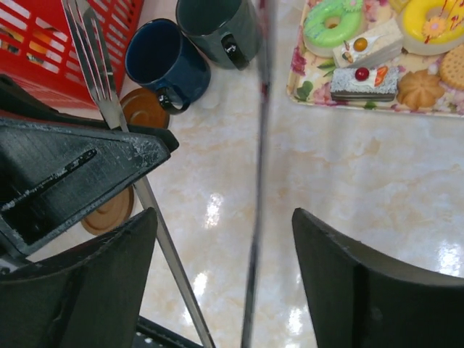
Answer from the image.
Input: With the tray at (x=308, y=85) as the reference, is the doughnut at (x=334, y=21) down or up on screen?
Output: up
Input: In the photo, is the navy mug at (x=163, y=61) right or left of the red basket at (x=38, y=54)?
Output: right
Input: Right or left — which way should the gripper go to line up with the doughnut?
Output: right
